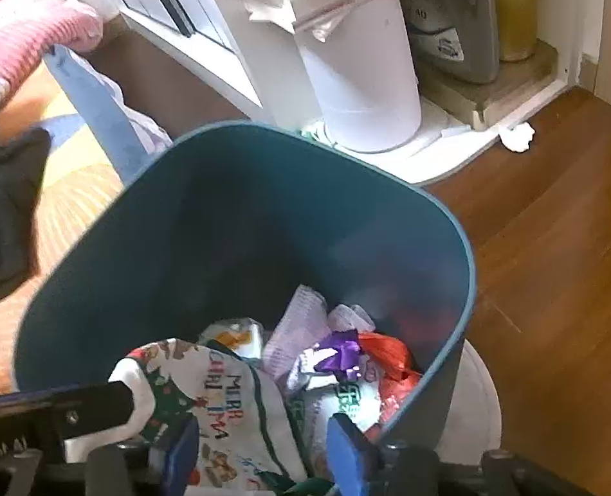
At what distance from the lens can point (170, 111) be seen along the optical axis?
3.759ft

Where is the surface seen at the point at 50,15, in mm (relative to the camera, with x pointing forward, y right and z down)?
(669, -419, -416)

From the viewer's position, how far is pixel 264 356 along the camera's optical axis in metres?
0.393

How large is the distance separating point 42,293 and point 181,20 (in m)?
1.058

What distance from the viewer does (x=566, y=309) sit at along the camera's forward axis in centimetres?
61.3

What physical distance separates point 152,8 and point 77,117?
90.8cm

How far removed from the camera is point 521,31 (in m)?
0.740

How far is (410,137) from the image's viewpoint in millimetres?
840

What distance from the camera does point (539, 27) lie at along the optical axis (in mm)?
783

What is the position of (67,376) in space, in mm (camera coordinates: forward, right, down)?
(283, -159, 83)

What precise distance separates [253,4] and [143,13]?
2.807 ft

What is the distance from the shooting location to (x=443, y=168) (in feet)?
2.619

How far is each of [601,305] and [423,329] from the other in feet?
1.395

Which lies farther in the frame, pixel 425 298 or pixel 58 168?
pixel 58 168

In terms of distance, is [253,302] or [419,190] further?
[253,302]

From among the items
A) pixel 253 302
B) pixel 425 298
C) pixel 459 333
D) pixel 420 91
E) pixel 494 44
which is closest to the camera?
pixel 459 333

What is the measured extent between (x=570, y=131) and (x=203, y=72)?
0.831 metres

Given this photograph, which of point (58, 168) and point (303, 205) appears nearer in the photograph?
point (303, 205)

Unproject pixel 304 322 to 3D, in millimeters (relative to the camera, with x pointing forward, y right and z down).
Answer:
(410, -1, 64)

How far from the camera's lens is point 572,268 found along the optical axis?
64.4 cm

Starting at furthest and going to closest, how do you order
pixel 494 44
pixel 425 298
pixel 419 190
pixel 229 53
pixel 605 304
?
1. pixel 229 53
2. pixel 494 44
3. pixel 605 304
4. pixel 425 298
5. pixel 419 190

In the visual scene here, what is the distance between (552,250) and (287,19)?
19.79 inches

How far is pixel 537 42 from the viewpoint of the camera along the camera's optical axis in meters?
0.798
